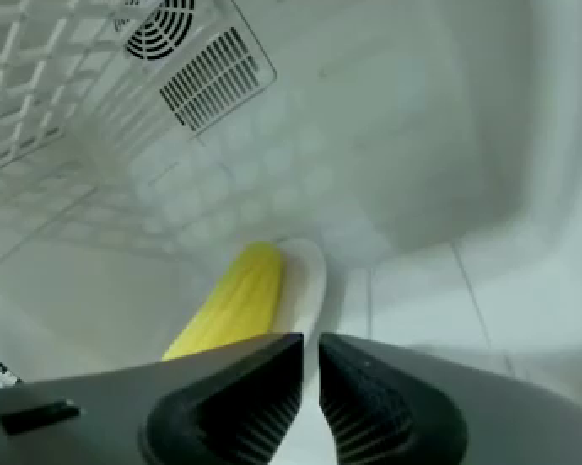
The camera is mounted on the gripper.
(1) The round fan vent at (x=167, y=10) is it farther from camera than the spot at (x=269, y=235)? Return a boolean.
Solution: false
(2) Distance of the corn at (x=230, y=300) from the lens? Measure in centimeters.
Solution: 17.1
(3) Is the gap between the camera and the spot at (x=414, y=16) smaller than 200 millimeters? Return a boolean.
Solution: true
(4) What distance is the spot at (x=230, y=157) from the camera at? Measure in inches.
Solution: 8.6
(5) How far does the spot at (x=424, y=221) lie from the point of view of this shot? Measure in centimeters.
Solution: 18.6
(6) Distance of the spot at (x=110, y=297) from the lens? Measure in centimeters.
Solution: 23.4
